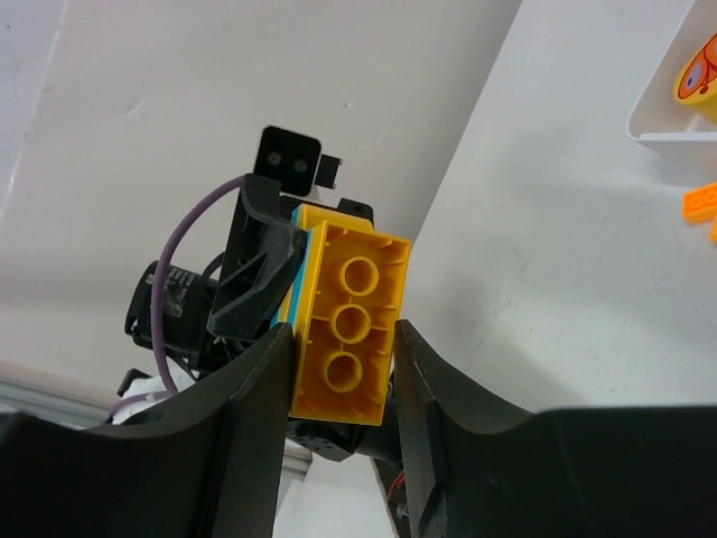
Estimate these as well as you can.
**Question:** How far must the jaws travel forward to reach the level of the orange brick @ (698, 202)?
a. 21.3 cm
b. 10.4 cm
**Answer:** b. 10.4 cm

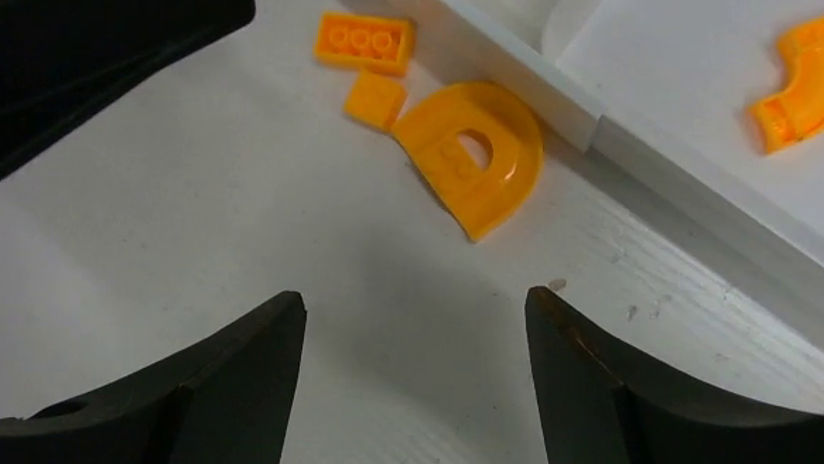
**Question:** How far must the jaws travel forward to reach the level of the curved orange lego @ (816, 48)?
a. 6.3 cm
b. 13.7 cm
**Answer:** a. 6.3 cm

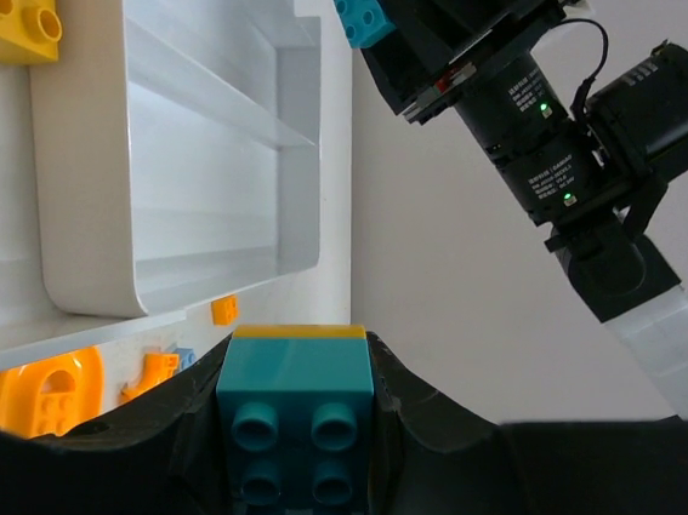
**Question:** How far must the jaws travel forward to reach the level of the teal lego @ (367, 23)?
a. 22.7 cm
b. 32.5 cm
**Answer:** a. 22.7 cm

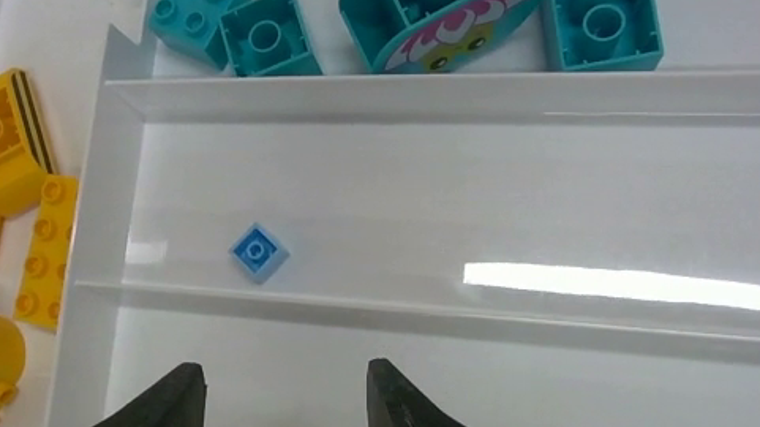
**Question:** How far must the jaws travel forward to reach the level of the blue brick @ (263, 32)?
a. 15.2 cm
b. 10.7 cm
**Answer:** a. 15.2 cm

